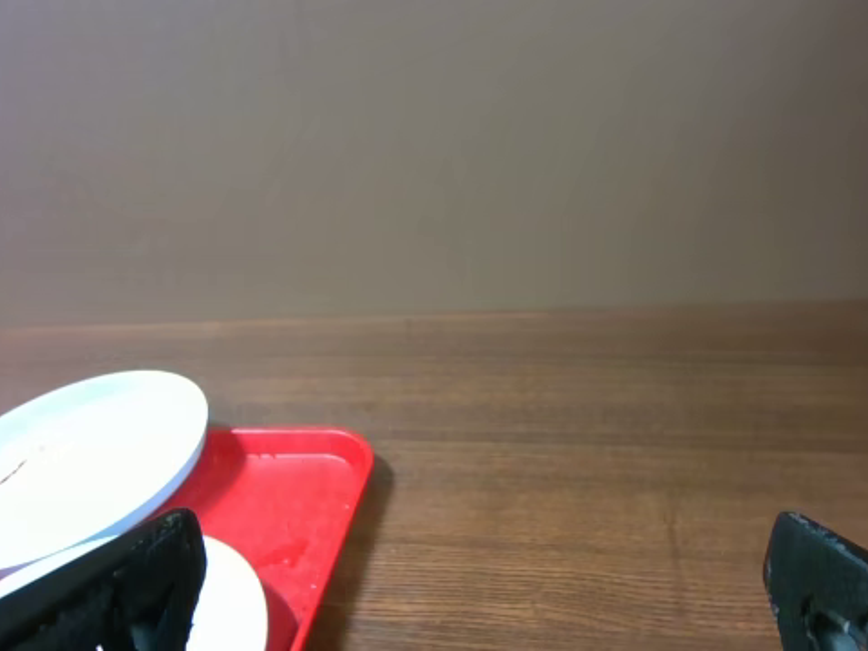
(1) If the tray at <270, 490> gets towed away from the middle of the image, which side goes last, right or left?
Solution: right
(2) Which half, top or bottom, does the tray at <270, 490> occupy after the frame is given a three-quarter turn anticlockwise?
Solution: top
